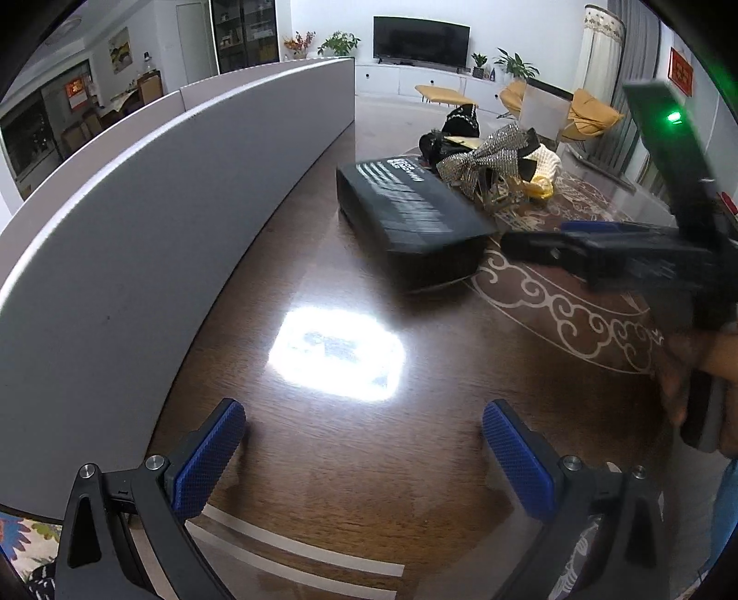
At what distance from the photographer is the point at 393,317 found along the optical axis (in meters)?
0.159

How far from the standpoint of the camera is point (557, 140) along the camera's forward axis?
0.332m

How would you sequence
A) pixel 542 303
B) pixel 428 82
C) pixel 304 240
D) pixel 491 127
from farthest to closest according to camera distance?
pixel 428 82 → pixel 491 127 → pixel 304 240 → pixel 542 303

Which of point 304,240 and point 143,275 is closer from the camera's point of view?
point 143,275

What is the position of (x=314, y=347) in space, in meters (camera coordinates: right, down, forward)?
(-0.025, 0.015, 0.148)

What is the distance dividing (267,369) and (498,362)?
12.5cm

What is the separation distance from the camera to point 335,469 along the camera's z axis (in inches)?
4.49

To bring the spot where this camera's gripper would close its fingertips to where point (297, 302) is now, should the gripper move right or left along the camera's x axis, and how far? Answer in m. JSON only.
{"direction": "left", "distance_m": 0.038}

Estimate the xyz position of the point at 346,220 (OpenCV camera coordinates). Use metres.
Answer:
(-0.012, -0.076, 0.209)

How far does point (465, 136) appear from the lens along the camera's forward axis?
0.280 m

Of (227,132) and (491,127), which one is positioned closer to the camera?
(227,132)

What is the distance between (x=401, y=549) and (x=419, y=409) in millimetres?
68

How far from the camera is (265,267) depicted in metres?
0.181

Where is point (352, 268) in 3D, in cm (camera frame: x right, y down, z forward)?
(-0.6, -3.2, 18.0)

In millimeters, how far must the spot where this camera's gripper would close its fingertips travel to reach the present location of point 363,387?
6

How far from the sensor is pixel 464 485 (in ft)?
0.353

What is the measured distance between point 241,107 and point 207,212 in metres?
0.072

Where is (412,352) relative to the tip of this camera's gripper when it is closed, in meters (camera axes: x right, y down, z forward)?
(0.027, -0.017, 0.016)

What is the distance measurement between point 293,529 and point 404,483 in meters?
0.054

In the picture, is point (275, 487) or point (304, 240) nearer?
point (275, 487)

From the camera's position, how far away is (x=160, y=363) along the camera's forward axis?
12.2cm

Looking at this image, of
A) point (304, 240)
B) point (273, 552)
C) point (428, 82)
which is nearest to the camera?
point (273, 552)

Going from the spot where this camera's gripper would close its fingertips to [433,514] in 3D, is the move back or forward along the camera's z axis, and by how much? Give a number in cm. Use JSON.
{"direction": "back", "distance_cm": 3.0}

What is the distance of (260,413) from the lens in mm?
128

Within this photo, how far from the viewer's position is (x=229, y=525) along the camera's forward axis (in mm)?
95

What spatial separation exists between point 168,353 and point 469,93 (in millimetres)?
2917

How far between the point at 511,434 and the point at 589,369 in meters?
0.105
